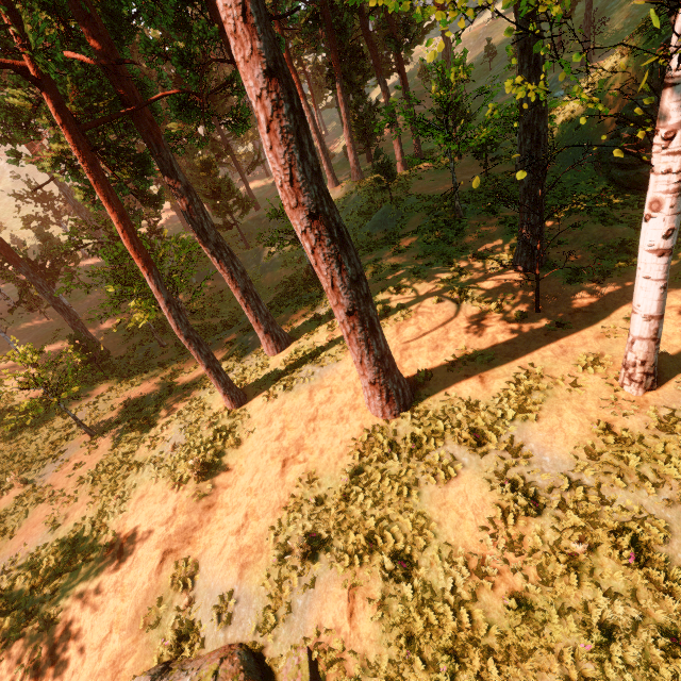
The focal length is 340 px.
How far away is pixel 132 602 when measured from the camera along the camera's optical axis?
9.29 m

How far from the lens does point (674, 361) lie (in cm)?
877

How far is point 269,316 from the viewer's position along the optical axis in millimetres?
15320

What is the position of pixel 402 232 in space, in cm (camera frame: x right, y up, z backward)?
(404, 702, -2212)

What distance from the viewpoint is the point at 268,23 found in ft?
19.3

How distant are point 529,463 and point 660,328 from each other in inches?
162

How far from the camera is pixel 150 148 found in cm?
1166

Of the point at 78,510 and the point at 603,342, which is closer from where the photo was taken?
the point at 603,342

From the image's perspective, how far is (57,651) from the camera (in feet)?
30.2

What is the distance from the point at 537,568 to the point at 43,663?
1283 cm

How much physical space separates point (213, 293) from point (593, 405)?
28639mm

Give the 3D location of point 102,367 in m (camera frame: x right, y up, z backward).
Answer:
(-14.79, -1.69, -21.17)

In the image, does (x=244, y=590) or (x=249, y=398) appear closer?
(x=244, y=590)

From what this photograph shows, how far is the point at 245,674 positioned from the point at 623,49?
3085cm

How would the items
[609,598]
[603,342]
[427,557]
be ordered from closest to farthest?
[609,598], [427,557], [603,342]

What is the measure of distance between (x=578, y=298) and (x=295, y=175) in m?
11.0

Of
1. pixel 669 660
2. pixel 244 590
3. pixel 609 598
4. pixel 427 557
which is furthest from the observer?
pixel 244 590

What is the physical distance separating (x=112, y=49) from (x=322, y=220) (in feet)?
32.2

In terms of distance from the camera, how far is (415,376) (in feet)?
36.8

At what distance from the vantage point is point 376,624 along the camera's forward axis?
22.8ft

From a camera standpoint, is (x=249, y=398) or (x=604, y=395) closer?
(x=604, y=395)

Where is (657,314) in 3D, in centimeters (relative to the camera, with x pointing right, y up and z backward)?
(677, 56, -728)

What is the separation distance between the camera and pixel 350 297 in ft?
27.1
